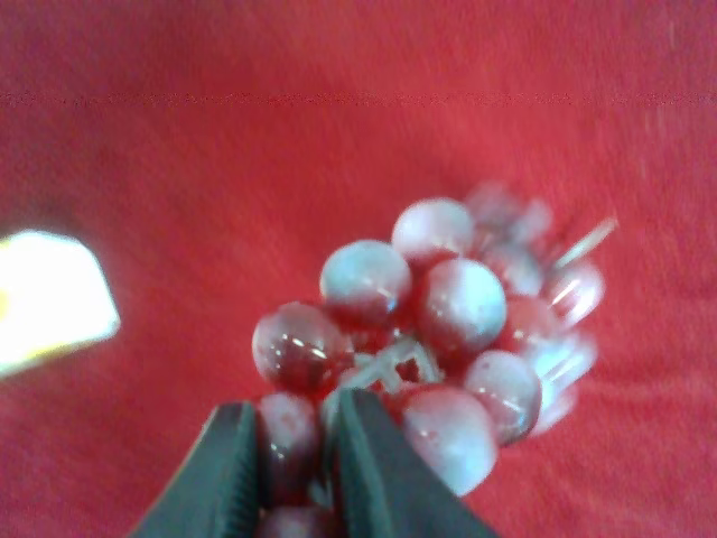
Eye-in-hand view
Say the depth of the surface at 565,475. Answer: approximately 304mm
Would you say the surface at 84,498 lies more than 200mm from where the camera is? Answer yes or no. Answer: yes
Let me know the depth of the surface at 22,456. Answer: approximately 326mm
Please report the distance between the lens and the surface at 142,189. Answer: approximately 322mm
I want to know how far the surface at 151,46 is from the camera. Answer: approximately 322mm
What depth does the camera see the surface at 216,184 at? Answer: approximately 319mm
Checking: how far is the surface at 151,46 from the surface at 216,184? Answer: approximately 71mm
